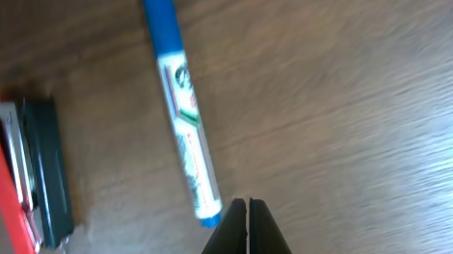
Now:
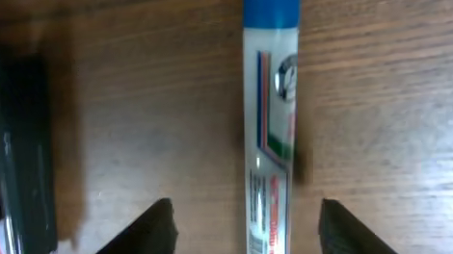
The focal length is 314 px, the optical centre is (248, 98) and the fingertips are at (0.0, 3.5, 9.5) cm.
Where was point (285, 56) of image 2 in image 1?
[178, 65]
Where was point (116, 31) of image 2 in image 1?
[94, 76]
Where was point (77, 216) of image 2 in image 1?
[85, 204]
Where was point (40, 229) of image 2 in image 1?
[62, 212]
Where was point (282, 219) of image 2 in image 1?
[199, 149]
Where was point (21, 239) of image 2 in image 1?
[50, 220]
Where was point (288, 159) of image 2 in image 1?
[194, 120]
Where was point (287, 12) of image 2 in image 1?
[174, 42]
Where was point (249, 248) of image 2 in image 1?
[189, 187]
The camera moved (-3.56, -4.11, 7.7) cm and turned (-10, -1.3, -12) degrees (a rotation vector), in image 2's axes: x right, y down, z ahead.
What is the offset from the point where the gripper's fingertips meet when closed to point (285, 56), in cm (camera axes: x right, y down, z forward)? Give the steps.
In image 1: (178, 65)
Lens distortion: small
Without the rotation = (178, 65) rotated by (10, 1.3, 12) degrees = (197, -5)
Parallax in x = 197 − 285 = -88 px
Pixels from centre = 197 − 248 = -51 px
Depth = (focal length × move right − pixels from centre × move ahead) / parallax = (314 × (-3.56) − (-51) × 7.7) / (-88) = (-1117.84 − (-392.7)) / (-88) = -725.14 / (-88) = 8.2 cm
Right of the camera = (x − centre x) × depth / focal length = (285 − 248) × 8.2 / 314 = 1.0 cm
Down from the camera = (y − centre y) × depth / focal length = (56 − 98) × 8.2 / 314 = -1.1 cm
Offset = (right, down, depth) − fingertips = (1.0, -1.1, 8.2) − (0.0, 3.5, 9.5) = (1.0, -4.6, -1.3) cm
Between the fingers? no
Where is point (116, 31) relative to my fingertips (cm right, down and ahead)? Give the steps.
In image 1: (94, 76)
Lens distortion: small
Without the rotation = (94, 76) rotated by (10, 1.3, 12) degrees = (111, -12)
Parallax in y = -12 − 31 = -43 px
Pixels from centre = -12 − 98 = -110 px
Depth = (focal length × move down − pixels from centre × move ahead) / parallax = (314 × (-4.11) − (-110) × 7.7) / (-43) = (-1290.54 − (-847)) / (-43) = -443.54 / (-43) = 10.3 cm
Right of the camera = (x − centre x) × depth / focal length = (116 − 248) × 10.3 / 314 = -4.3 cm
Down from the camera = (y − centre y) × depth / focal length = (31 − 98) × 10.3 / 314 = -2.2 cm
Offset = (right, down, depth) − fingertips = (-4.3, -2.2, 10.3) − (0.0, 3.5, 9.5) = (-4.3, -5.7, 0.8) cm
Between the fingers? no
